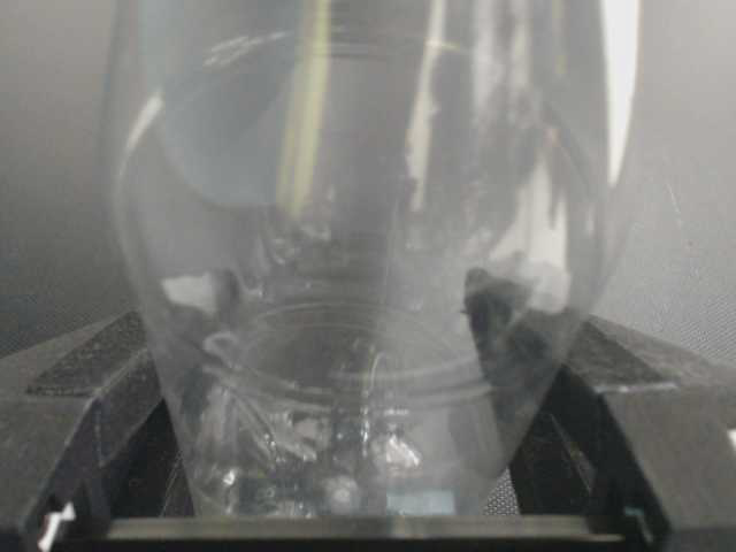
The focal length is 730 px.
Q1. From the viewpoint of this shot, is pixel (82, 296) under 300mm away? Return a boolean.
A1. true

Q2. Tell me the distance between pixel (733, 140) and pixel (69, 293). (Unit: mm)
A2. My estimate is 137mm.

Q3. Can you tell if pixel (635, 267) is more than 300mm away from the camera? Return a boolean.
A3. false

Q4. What's the distance from my viewpoint to pixel (76, 282) in mm?
A4. Close to 133mm.

